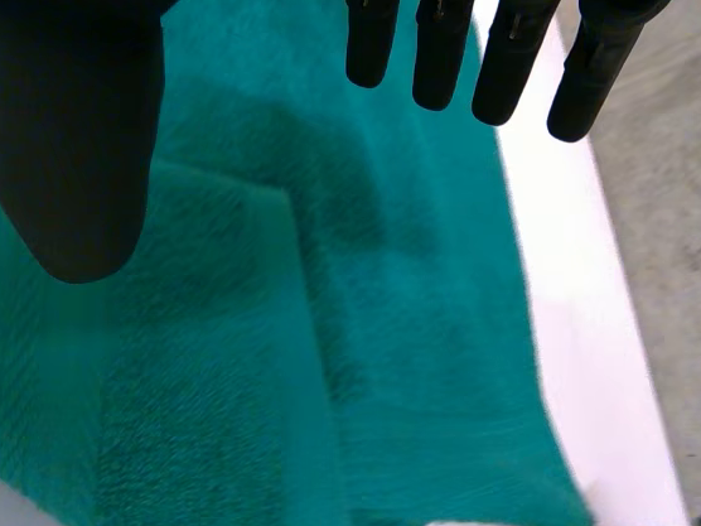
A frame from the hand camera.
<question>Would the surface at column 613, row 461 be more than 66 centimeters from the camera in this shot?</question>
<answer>No.</answer>
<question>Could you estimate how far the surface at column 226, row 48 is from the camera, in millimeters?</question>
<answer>208 millimeters.</answer>
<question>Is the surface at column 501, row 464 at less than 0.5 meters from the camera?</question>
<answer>Yes.</answer>
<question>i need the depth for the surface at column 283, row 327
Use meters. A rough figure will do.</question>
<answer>0.19 meters.</answer>
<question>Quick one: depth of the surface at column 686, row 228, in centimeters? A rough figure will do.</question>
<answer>50 centimeters.</answer>
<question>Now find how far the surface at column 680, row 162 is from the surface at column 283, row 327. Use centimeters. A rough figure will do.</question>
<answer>50 centimeters.</answer>
